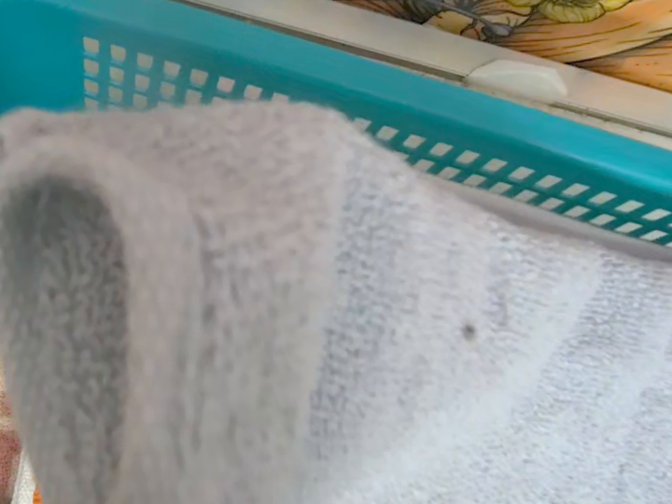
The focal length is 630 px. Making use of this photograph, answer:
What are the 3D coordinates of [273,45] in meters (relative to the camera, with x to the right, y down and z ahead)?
(-0.023, -0.068, 0.220)

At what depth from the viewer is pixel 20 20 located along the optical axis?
0.199 metres

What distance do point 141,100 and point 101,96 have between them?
0.018 m

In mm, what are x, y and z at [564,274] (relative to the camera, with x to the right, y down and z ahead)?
(49, 4, 165)

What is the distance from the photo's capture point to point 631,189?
0.870ft

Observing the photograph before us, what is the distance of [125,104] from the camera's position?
0.247 m

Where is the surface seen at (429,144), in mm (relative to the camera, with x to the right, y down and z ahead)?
(31, -38, 251)

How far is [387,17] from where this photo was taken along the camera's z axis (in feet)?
1.220

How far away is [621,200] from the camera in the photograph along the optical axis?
0.273 meters

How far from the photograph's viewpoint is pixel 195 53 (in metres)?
0.216

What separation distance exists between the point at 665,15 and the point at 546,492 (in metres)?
0.262

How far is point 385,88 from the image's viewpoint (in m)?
0.231

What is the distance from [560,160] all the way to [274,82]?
10.5 centimetres

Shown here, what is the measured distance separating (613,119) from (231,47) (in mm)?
265

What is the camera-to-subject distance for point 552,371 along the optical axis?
173 millimetres

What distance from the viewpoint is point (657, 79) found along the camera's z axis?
1.346 ft
